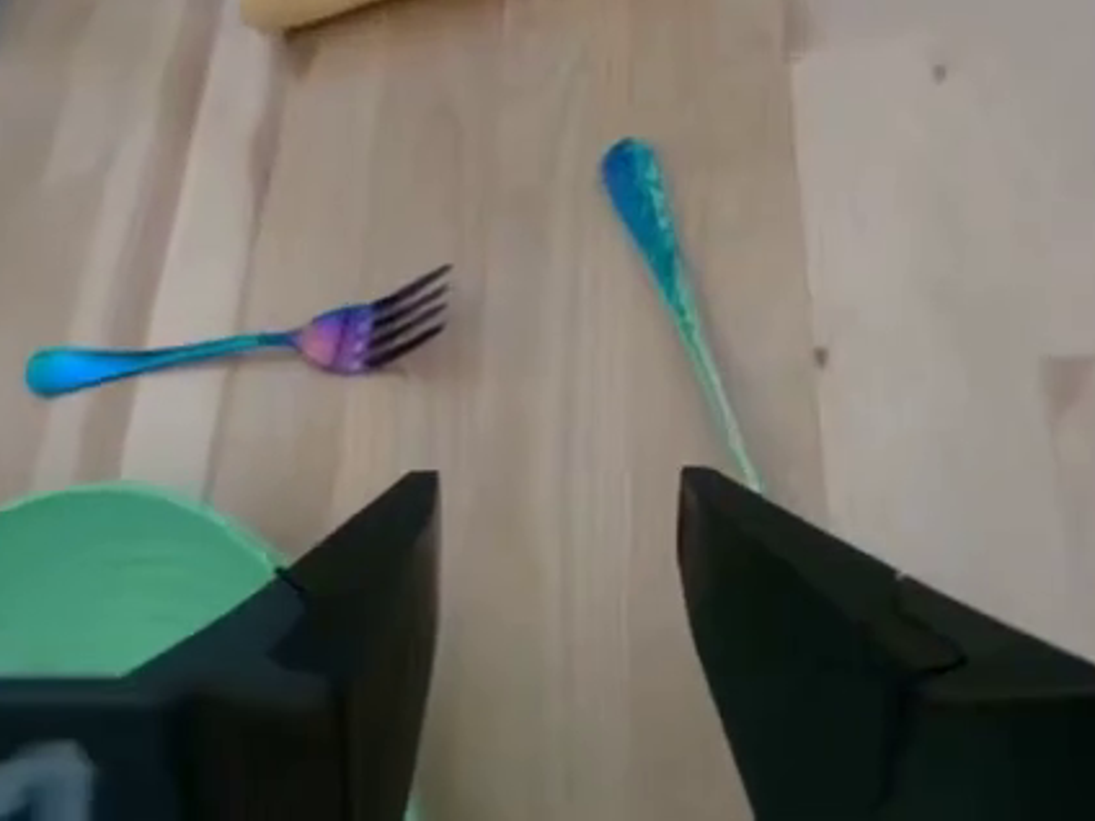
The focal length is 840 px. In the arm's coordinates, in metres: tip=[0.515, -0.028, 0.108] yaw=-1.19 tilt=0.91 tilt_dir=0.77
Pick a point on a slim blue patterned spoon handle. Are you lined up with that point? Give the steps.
Slim blue patterned spoon handle: pixel (631, 166)
Going straight down, the gripper lands at: (720, 620)
Error right in the picture ≈ -0.008 m
Error up in the picture ≈ 0.128 m
Picture right, in the arm's axes = (cos(yaw), sin(yaw)) = (cos(-1.19), sin(-1.19)) = (0.372, -0.928)
Picture up, in the arm's axes = (-sin(yaw), cos(yaw)) = (0.928, 0.372)
Move = error right × picture right + error up × picture up = -0.008 × (0.372, -0.928) + 0.128 × (0.928, 0.372) = (0.116, 0.055) m
Goal = tip + move = (0.515, -0.028) + (0.116, 0.055) = (0.631, 0.027) m
Length of the move = √(0.116² + 0.055²) = 0.128 m
Lined up (within 0.02 m)? 0.128 ≥ 0.02, so no
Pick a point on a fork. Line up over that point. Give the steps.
Fork: pixel (355, 339)
Going straight down, the gripper lands at: (720, 620)
Error right in the picture ≈ -0.103 m
Error up in the picture ≈ 0.093 m
Picture right, in the arm's axes = (cos(yaw), sin(yaw)) = (cos(-1.19), sin(-1.19)) = (0.372, -0.928)
Picture up, in the arm's axes = (-sin(yaw), cos(yaw)) = (0.928, 0.372)
Move = error right × picture right + error up × picture up = -0.103 × (0.372, -0.928) + 0.093 × (0.928, 0.372) = (0.048, 0.130) m
Goal = tip + move = (0.515, -0.028) + (0.048, 0.130) = (0.563, 0.102) m
Length of the move = √(0.048² + 0.130²) = 0.139 m
Lined up before moving (within 0.02 m)? 0.139 ≥ 0.02, so no
